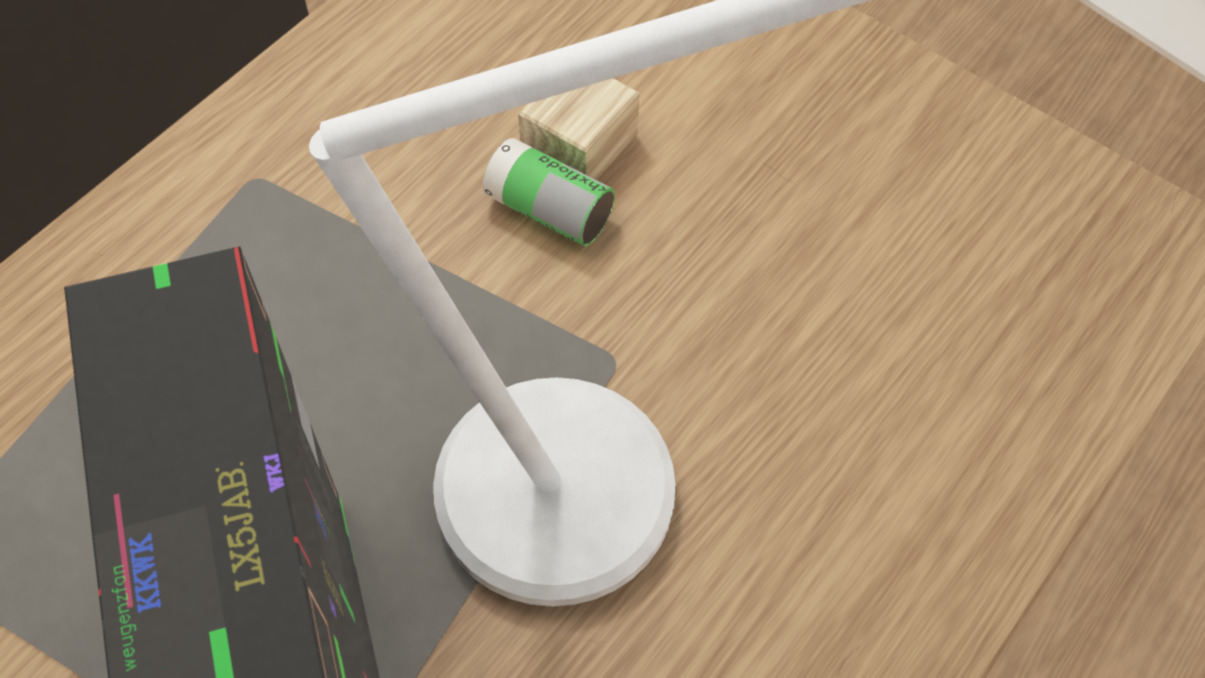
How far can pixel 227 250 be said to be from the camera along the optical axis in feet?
1.410

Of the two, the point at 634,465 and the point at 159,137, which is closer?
the point at 634,465

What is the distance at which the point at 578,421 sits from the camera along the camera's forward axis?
24.27 inches

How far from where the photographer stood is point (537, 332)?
2.169 ft

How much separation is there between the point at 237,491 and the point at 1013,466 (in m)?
0.387

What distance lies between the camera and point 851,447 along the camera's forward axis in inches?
24.90

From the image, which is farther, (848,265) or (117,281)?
(848,265)

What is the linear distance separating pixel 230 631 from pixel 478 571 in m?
0.223

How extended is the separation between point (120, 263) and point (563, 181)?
0.763ft

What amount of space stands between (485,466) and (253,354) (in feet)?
0.684

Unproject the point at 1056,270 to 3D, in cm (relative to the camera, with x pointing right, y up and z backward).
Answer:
(23.5, 3.5, -68.5)

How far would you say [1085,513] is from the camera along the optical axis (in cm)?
61.7

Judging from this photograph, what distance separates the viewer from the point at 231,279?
1.392 feet

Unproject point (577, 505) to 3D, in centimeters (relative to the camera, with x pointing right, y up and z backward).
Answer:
(-1.1, -7.5, -59.5)

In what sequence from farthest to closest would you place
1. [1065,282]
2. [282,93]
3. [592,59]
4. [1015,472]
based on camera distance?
[282,93]
[1065,282]
[1015,472]
[592,59]

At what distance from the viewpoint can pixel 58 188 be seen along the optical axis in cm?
113.3

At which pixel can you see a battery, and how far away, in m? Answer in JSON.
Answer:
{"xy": [548, 191], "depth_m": 0.669}

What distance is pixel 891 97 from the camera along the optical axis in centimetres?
74.3
